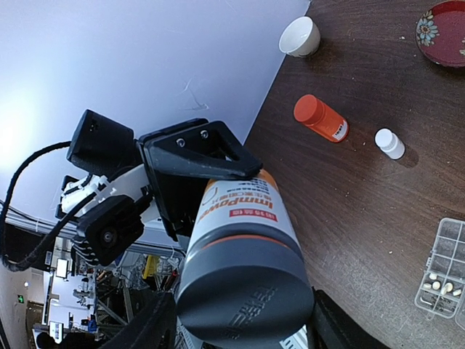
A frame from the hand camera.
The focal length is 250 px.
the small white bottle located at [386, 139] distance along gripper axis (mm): 242
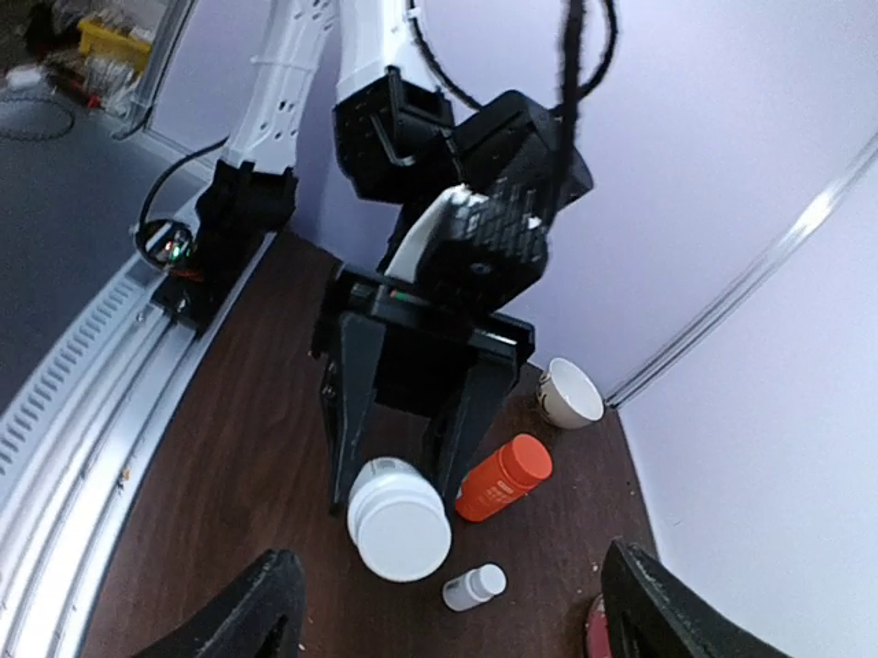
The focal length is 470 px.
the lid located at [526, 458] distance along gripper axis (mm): 280
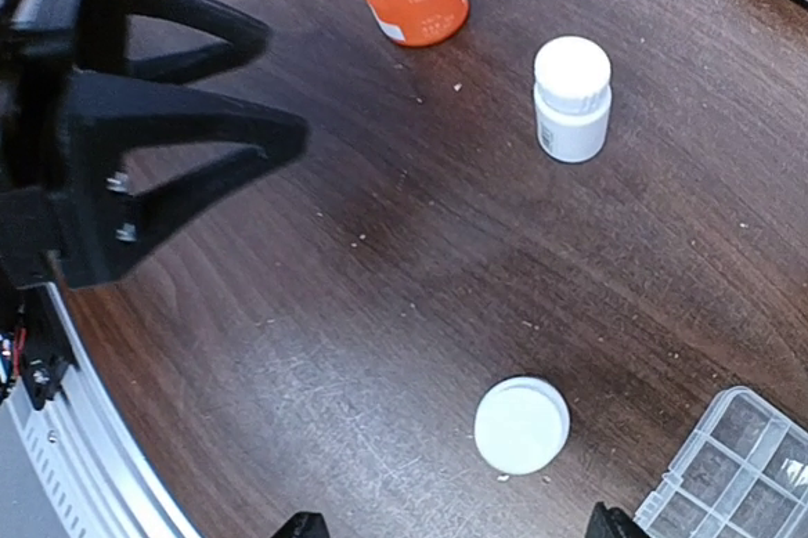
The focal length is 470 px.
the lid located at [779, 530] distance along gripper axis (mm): 36
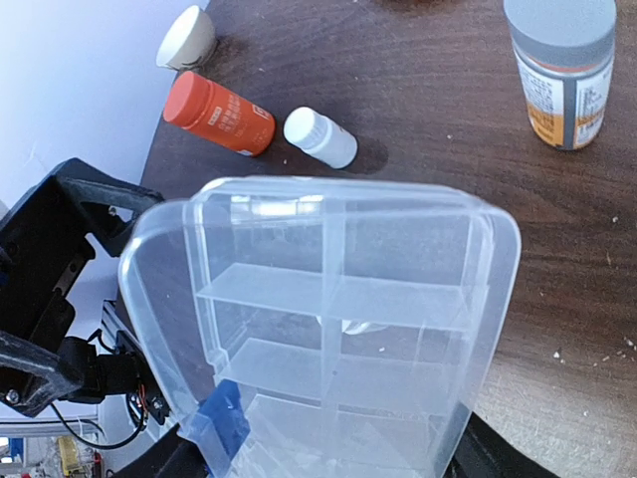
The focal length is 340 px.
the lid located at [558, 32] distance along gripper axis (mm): 56
